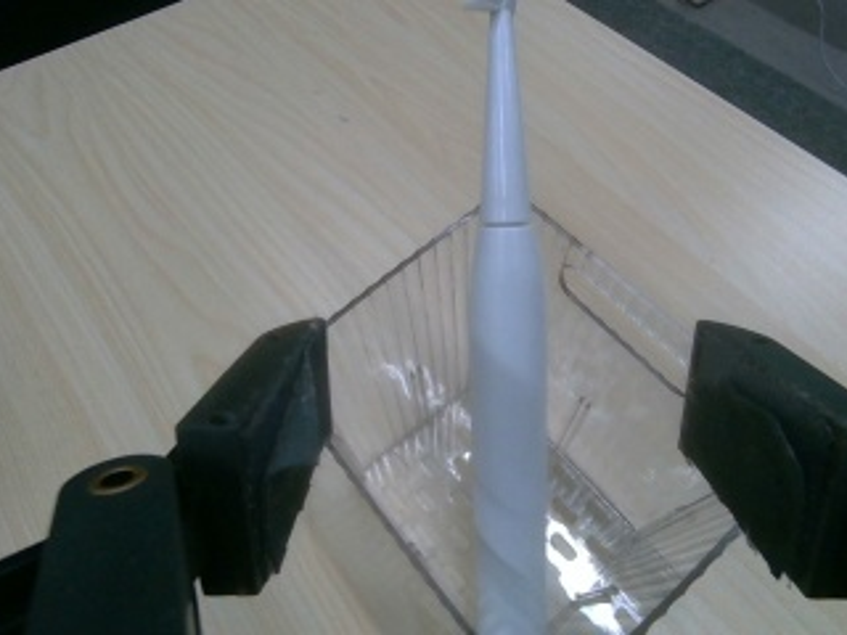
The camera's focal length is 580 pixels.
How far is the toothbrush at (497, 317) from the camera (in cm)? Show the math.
True span ≈ 2.1 cm
Endpoints: (472, 318), (543, 316)
Span in pixels = √((543 - 472)² + (318 - 316)²) = 71 px
Depth = focal length × true span / span in pixels = 580 × 2.1 / 71 = 17.2 cm
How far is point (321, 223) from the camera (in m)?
0.320
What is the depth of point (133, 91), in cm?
37.9
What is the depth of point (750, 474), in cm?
8.0
